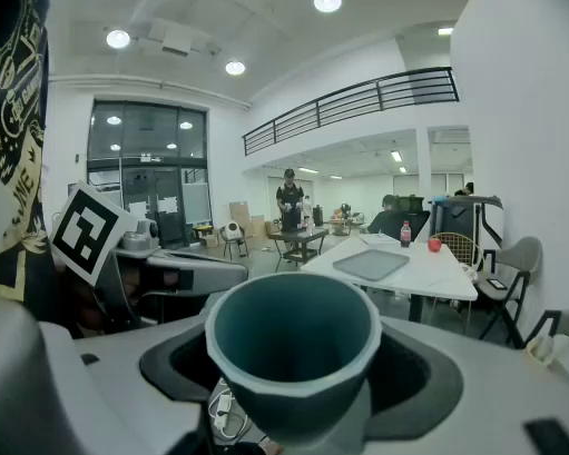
The range from the camera to the dark teal cup at (x=291, y=339) is 0.10 m.
Looking at the surface at (x=198, y=126) and the surface at (x=151, y=248), the one further back is the surface at (x=198, y=126).
The depth of the surface at (x=285, y=99) is 4.32 m.
Of the surface at (x=320, y=218) and the surface at (x=214, y=225), the one with the larger depth is the surface at (x=320, y=218).
Measured from the camera, the surface at (x=278, y=111) is 4.54 m away.
The surface at (x=441, y=179) lies at roughly 4.61 m from the camera.
Taking depth into account, the surface at (x=278, y=111) and the dark teal cup at (x=291, y=339) are 5.69 m apart.
The surface at (x=285, y=99) and the surface at (x=198, y=126) sit about 2.97 m from each other.
